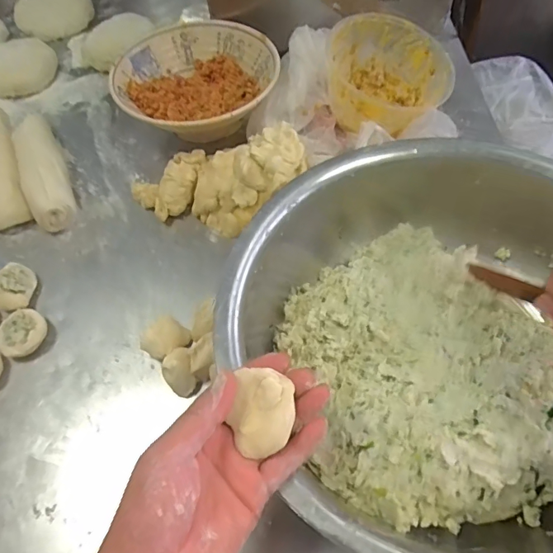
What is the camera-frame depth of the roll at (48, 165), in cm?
61.9
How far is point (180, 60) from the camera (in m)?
0.602
